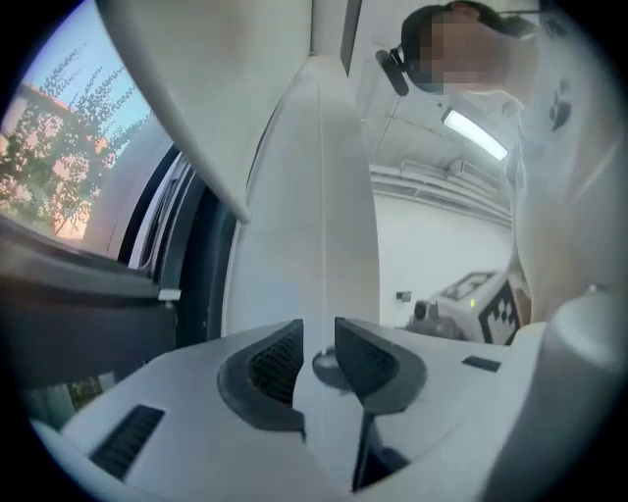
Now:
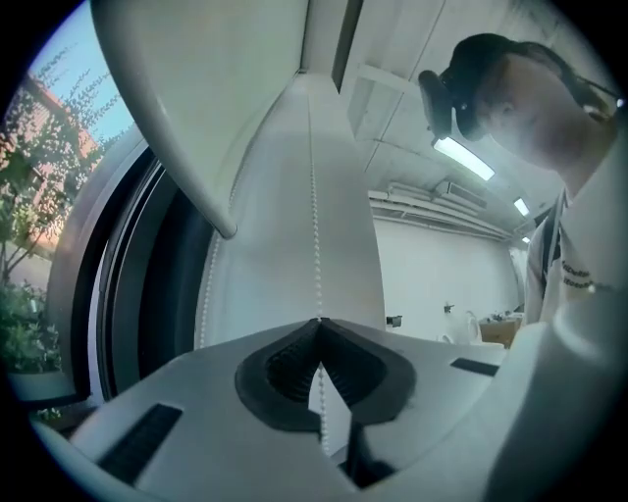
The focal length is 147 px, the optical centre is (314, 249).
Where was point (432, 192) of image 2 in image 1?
[446, 171]
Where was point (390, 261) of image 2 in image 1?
[402, 237]
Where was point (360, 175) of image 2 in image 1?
[357, 125]
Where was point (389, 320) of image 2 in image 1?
[398, 295]
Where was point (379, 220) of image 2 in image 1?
[392, 197]
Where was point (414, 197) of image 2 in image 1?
[428, 175]
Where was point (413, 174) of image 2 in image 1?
[426, 151]
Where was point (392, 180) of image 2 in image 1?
[406, 157]
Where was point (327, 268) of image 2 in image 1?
[332, 171]
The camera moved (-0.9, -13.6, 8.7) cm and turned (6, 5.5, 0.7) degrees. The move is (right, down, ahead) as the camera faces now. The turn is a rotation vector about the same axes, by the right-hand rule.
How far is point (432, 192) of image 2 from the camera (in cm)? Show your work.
Match in image 1: (446, 171)
Lens distortion: too large to triangulate
Depth by eye ~ 181.6 cm
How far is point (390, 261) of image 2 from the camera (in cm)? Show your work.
Match in image 1: (402, 237)
Lens distortion: too large to triangulate
Depth by eye ~ 185.6 cm
